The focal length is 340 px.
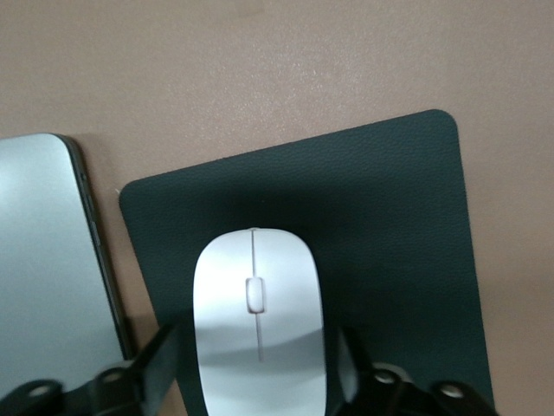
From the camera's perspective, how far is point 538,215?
6.42 inches

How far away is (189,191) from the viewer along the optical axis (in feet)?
0.520

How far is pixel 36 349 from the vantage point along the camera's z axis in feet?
0.538

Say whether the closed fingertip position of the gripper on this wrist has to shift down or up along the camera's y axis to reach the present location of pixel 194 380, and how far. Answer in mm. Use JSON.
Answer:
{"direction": "down", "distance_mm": 27}

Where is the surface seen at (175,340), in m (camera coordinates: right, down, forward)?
(-0.047, 0.058, 0.151)

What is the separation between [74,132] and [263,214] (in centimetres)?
9.6

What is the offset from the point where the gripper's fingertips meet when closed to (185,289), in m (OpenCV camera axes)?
(-0.037, -0.023, 0.003)

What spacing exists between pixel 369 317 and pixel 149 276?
11.3 cm

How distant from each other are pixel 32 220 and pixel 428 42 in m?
0.197

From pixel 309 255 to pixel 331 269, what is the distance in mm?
18

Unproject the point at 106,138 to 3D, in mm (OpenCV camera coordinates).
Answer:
(-80, -34, 155)

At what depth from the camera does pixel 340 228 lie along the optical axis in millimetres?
162

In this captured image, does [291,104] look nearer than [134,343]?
Yes

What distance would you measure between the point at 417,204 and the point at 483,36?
0.261 feet

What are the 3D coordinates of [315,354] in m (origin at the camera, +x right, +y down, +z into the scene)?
(0.016, 0.063, 0.149)

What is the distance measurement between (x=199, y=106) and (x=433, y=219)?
0.123 metres

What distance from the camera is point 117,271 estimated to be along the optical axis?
16.6 cm

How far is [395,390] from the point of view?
103 millimetres

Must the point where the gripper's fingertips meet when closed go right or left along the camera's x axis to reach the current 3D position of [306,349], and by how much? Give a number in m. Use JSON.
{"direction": "right", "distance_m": 0.022}

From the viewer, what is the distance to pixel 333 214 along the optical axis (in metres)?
0.161

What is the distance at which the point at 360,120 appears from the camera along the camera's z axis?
0.507ft

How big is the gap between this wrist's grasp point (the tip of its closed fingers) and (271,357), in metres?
0.018

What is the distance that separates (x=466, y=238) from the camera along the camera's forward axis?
163mm
